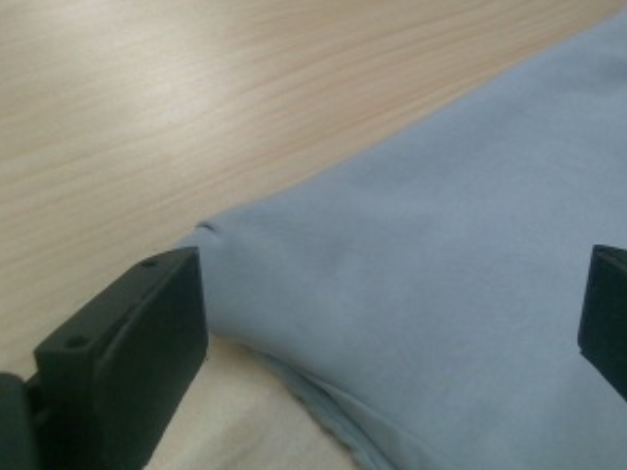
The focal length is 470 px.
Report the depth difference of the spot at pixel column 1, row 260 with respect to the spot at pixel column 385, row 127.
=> -54 mm
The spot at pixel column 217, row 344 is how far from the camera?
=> 152 mm
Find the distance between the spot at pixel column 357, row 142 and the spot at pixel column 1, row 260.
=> 144 mm
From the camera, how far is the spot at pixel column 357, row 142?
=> 212 mm
